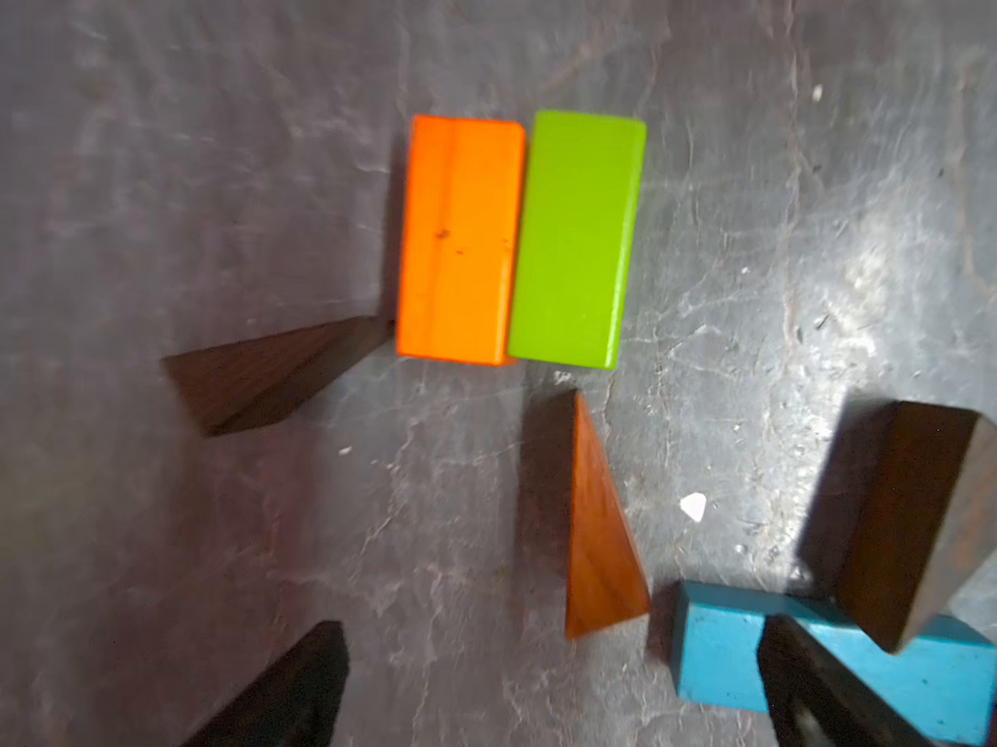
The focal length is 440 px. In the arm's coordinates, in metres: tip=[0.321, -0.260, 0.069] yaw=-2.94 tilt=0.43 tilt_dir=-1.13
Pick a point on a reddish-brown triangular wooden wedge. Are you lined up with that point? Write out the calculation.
Reddish-brown triangular wooden wedge: pixel (599, 537)
Going straight down, the gripper lands at: (564, 580)
Error right in the image ≈ 0.009 m
Error up in the image ≈ 0.011 m
Image right, in the arm's axes = (cos(yaw), sin(yaw)) = (cos(-2.94), sin(-2.94)) = (-0.980, -0.200)
Image up, in the arm's axes = (-sin(yaw), cos(yaw)) = (0.200, -0.980)
Move = error right * image right + error up * image up = 0.009 * (-0.980, -0.200) + 0.011 * (0.200, -0.980) = (-0.007, -0.013) m
New position = tip + move = (0.321, -0.260) + (-0.007, -0.013) = (0.314, -0.273) m
Length of the move = sqrt((-0.007)^2 + (-0.013)^2) = 0.015 m
Lined up (within 0.02 m)? 0.015 < 0.02, so yes
